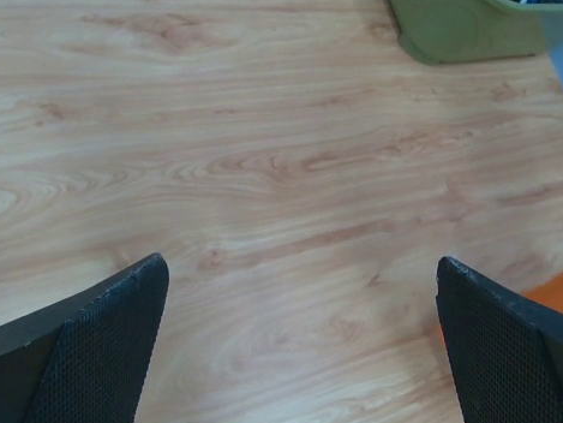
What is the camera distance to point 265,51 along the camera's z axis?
604 millimetres

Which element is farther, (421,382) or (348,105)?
(348,105)

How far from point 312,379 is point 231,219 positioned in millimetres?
194

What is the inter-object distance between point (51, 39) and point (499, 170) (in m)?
0.620

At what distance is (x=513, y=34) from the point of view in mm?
641

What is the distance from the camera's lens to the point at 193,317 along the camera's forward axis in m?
0.479

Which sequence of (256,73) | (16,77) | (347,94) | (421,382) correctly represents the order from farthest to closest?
(347,94) → (256,73) → (421,382) → (16,77)

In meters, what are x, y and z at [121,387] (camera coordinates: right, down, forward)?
(-0.038, 0.042, 0.114)

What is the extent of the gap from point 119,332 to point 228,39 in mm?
537

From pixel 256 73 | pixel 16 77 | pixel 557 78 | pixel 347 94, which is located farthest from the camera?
pixel 557 78

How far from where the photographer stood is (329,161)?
58.9 centimetres

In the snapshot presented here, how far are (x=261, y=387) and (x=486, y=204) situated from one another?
0.411m

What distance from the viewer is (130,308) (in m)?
0.119

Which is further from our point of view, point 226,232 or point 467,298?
point 226,232

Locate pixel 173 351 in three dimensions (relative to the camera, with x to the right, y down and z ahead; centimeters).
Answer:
(-10.5, 13.6, 46.3)

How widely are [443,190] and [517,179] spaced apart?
15.2 centimetres

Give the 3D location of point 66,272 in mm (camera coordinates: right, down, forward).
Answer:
(-202, 57, 451)

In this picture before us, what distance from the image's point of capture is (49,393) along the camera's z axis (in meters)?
0.083

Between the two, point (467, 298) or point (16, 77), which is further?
point (16, 77)

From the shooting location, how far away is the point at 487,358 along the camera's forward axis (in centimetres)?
10.5

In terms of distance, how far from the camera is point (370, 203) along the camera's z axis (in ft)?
1.945

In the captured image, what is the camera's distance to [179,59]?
55.7 centimetres

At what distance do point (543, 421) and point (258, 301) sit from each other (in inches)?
17.16
